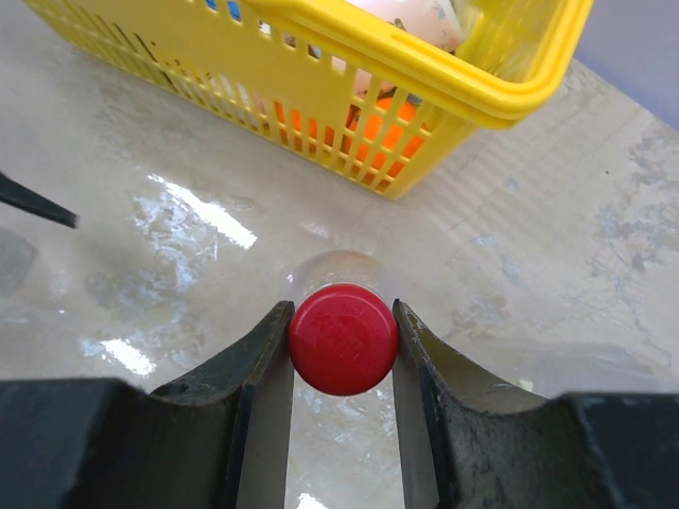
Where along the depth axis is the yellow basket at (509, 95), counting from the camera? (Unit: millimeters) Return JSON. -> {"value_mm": 179}
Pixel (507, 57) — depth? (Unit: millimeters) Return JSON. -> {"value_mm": 254}
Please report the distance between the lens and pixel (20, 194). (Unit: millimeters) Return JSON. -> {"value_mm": 172}
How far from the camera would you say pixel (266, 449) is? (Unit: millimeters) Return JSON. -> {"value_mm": 90}
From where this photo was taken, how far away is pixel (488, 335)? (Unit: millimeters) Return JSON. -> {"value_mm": 403}
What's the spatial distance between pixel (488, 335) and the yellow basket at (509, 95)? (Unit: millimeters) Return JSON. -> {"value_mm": 274}
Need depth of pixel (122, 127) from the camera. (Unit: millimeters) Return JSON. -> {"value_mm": 415}
